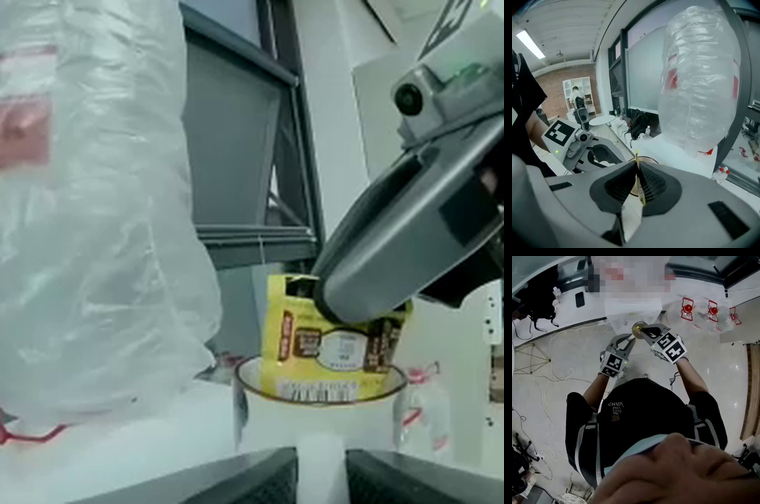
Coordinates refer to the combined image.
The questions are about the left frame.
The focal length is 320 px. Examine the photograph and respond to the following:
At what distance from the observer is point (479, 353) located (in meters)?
1.154

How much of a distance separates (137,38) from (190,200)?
0.557 ft

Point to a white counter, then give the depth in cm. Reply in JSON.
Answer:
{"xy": [99, 437], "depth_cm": 26.3}

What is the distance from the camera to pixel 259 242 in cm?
136.4

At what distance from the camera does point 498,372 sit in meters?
1.744

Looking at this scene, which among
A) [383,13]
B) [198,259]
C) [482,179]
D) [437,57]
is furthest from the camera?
[383,13]

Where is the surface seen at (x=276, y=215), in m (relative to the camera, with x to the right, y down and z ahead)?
(0.126, -0.199, 1.712)

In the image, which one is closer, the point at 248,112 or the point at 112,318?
the point at 112,318

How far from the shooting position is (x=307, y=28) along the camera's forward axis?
1.823 metres

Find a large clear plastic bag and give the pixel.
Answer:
(66, 181)

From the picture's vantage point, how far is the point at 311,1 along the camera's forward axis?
1823 mm

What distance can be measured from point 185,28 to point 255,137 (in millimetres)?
607

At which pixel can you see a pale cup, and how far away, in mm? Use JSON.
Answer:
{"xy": [270, 427], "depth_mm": 112}

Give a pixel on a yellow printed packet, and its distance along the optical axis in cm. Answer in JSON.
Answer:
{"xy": [322, 336], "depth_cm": 12.3}

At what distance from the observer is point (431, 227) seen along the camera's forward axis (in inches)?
4.10

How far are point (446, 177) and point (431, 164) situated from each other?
0.86 inches

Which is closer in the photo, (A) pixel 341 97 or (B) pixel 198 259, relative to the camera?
(B) pixel 198 259

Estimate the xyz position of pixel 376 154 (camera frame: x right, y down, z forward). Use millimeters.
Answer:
(615, -513, 1513)

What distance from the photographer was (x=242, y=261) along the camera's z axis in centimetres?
128.9

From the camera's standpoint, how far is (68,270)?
0.702ft

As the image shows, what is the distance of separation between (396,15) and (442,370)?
3463 mm
